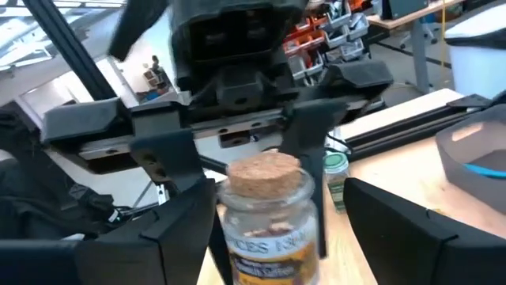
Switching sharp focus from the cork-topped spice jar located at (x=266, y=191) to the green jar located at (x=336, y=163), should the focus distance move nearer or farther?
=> Farther.
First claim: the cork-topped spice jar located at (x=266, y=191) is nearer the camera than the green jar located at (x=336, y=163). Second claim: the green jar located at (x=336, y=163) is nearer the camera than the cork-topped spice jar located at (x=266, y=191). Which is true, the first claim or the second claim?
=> The first claim.
